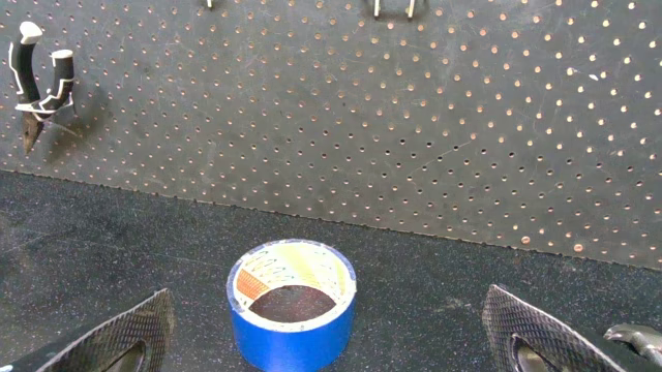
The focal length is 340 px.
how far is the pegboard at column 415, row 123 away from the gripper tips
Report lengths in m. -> 0.253 m
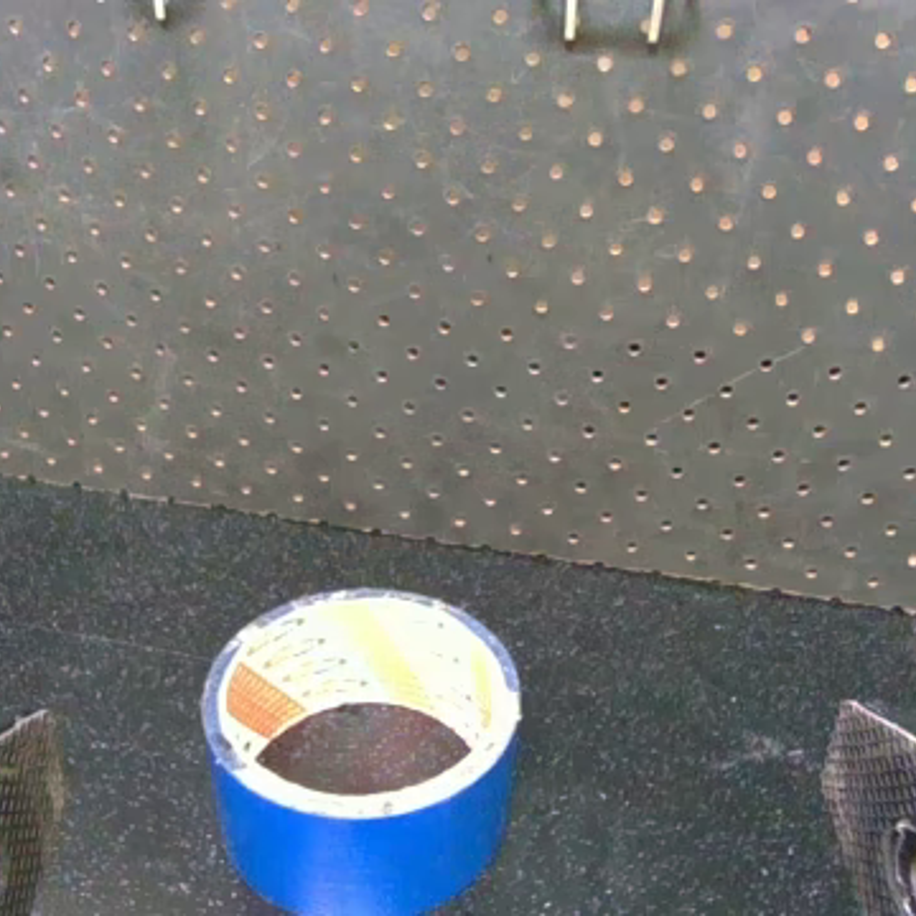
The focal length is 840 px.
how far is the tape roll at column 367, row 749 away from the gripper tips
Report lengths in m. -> 0.200 m
